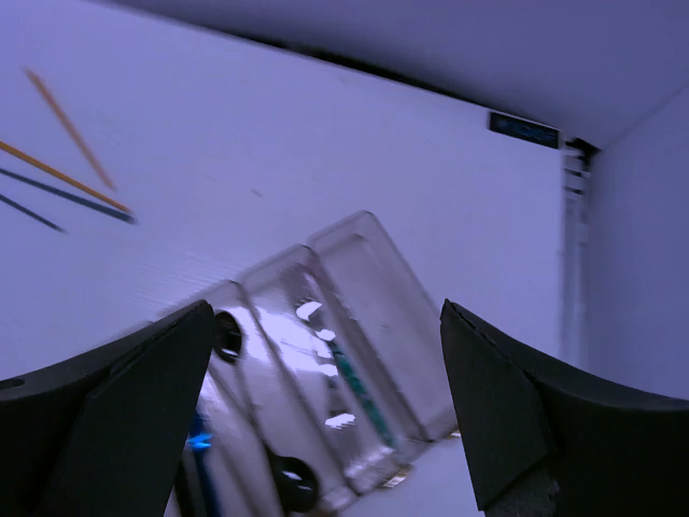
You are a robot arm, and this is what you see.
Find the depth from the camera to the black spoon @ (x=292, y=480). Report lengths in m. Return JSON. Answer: {"estimate_m": 0.400}
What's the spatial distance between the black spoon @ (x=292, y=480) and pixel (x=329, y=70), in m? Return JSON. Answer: {"estimate_m": 0.502}
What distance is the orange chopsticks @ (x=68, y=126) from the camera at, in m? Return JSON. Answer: {"estimate_m": 0.492}
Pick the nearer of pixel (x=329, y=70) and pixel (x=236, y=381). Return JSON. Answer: {"estimate": "pixel (x=236, y=381)"}
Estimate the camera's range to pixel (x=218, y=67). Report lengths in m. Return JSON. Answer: {"estimate_m": 0.547}
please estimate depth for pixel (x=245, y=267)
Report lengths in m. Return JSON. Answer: {"estimate_m": 0.469}
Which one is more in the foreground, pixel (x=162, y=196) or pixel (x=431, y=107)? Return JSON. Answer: {"estimate": "pixel (x=162, y=196)"}
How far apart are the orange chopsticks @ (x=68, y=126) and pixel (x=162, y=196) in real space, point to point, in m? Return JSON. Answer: {"estimate_m": 0.144}
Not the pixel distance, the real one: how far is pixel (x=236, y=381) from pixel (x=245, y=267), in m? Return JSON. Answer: {"estimate_m": 0.123}
